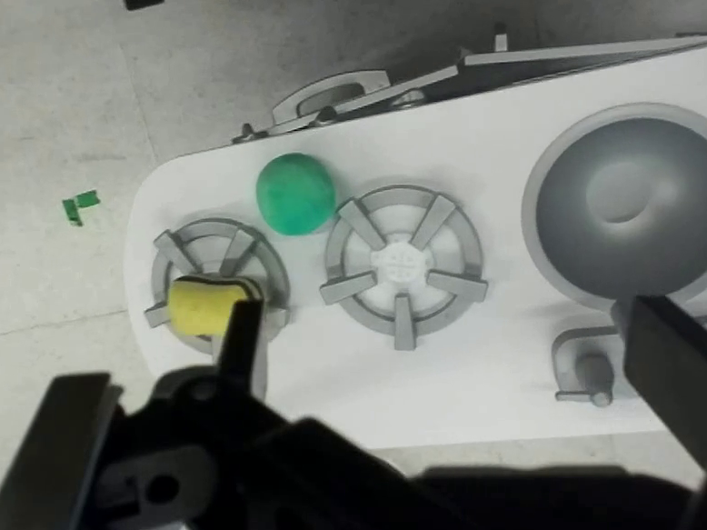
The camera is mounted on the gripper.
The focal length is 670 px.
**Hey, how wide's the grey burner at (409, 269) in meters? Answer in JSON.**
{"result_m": 0.136}

